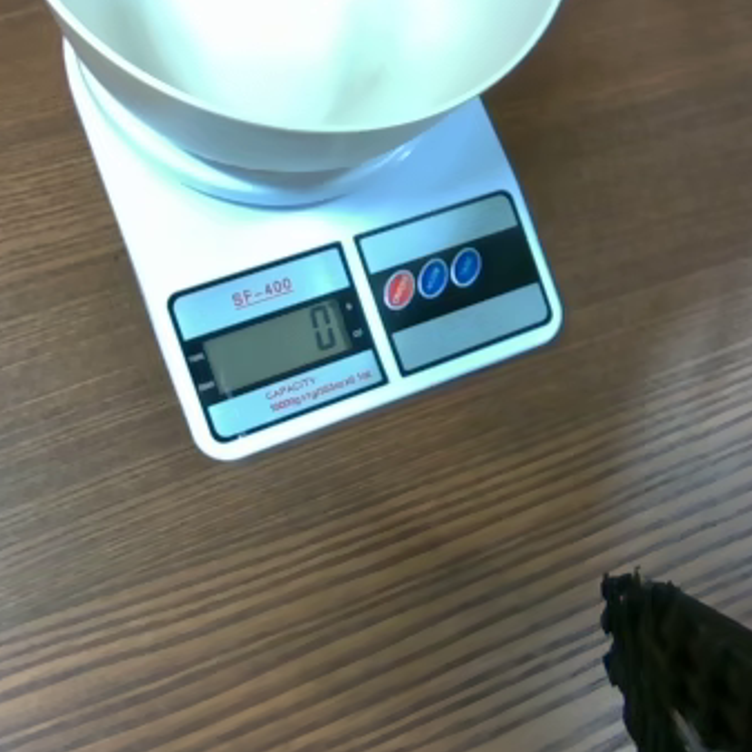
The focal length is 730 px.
For alignment with the bowl near 300,45, how should the TCP move across and up or down in its own frame (millimeters)? A rough figure will do.

4 millimeters to the right; 58 millimeters up.

right of the claw: the scale near 467,288? Return a boolean.

True

What's the approach distance from the fingertips to the scale near 467,288 (millimeters)? A rough figure will do.

Approx. 189 millimeters.

How far should I advance the hand so its fingertips are level with the bowl near 300,45 (millimeters)? A rough figure will do.

Approx. 216 millimeters.

